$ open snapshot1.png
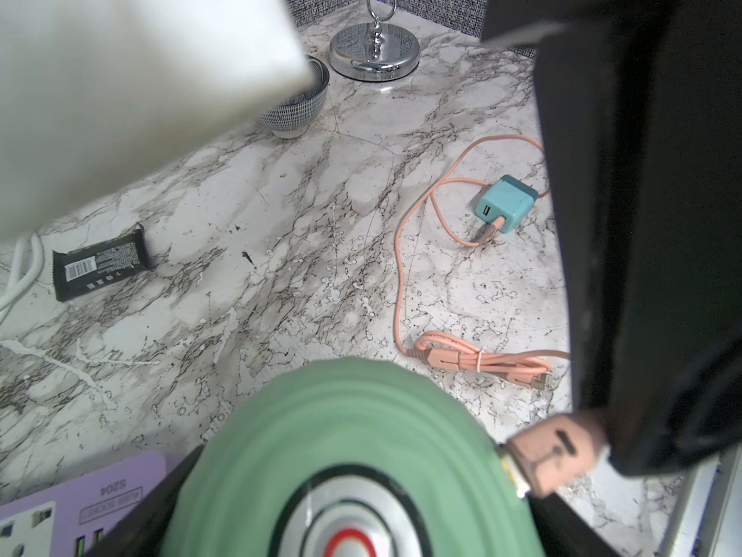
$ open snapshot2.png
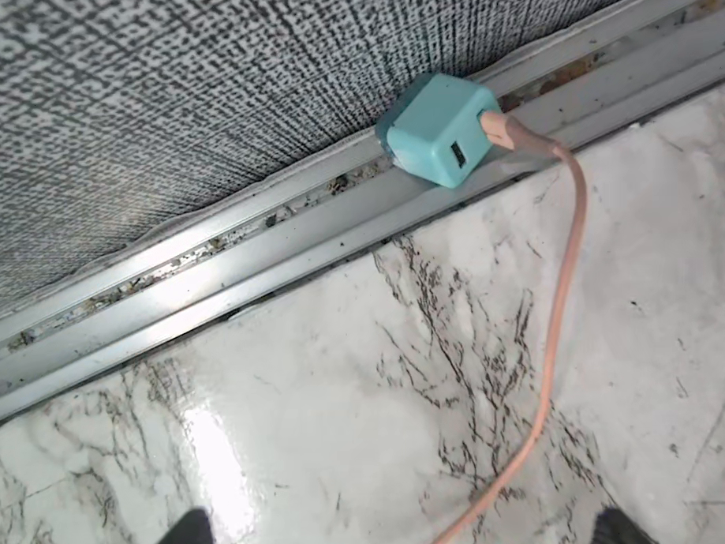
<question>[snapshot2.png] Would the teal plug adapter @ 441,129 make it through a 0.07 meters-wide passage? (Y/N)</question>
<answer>Y</answer>
